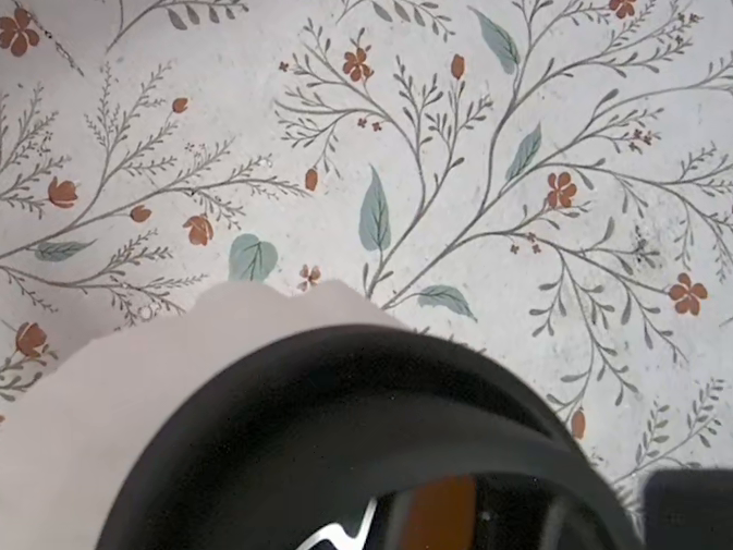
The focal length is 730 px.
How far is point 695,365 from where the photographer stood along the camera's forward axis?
1.230ft

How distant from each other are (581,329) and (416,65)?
121 millimetres

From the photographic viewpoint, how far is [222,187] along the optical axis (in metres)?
0.275

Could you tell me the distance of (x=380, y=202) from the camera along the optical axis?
307mm

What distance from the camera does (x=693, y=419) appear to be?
37.3 centimetres

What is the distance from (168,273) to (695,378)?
0.230 metres

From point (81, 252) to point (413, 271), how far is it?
0.432 ft

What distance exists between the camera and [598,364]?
0.351 metres

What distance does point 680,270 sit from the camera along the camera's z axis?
37.4 centimetres

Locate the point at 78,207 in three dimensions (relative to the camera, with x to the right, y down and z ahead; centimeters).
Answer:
(-10.1, -2.3, 24.7)

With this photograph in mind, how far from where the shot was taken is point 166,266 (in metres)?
0.262

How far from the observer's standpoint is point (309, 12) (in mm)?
296

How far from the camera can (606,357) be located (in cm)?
35.3

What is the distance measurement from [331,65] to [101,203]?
10.6 centimetres

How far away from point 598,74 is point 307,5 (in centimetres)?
13.1

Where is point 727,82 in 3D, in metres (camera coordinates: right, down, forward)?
(0.143, -0.078, 0.393)

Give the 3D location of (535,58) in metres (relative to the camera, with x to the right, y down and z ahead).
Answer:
(0.062, -0.084, 0.346)
